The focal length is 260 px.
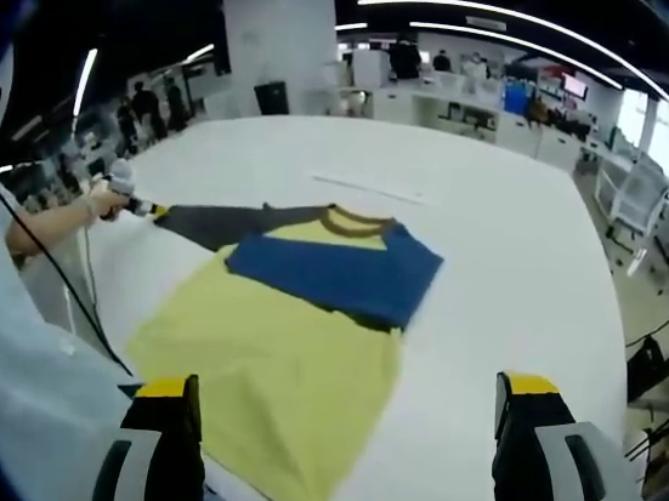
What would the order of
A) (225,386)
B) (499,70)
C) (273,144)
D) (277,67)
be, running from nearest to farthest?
1. (225,386)
2. (273,144)
3. (277,67)
4. (499,70)

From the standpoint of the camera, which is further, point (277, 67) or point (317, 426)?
point (277, 67)

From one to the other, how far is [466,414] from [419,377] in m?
0.069

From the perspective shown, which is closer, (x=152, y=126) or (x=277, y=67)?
(x=277, y=67)

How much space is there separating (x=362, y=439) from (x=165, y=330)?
30.6 centimetres

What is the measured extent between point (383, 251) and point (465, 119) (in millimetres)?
4456

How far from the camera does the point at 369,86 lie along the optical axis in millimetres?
2122

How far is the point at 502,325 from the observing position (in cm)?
27.5

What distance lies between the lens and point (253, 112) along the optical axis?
2047 millimetres

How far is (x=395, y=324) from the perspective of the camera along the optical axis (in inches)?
11.26

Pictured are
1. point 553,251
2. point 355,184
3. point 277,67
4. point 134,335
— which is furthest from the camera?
point 277,67

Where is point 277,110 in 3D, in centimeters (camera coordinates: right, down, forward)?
(-64.1, -154.9, 250.8)

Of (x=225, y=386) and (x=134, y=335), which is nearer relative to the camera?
(x=225, y=386)

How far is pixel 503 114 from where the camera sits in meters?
1.544

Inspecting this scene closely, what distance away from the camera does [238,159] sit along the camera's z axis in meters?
0.800

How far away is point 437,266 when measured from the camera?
0.359 metres

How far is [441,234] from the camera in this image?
419 millimetres

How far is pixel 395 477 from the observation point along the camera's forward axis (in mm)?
165

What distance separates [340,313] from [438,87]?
2.311 metres

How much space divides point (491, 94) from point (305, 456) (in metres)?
2.528

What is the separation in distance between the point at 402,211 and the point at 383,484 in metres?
0.439

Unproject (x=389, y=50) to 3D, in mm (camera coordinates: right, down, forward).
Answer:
(966, -3825, 3711)

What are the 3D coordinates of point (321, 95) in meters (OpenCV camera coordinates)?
(-0.185, -1.932, 2.781)
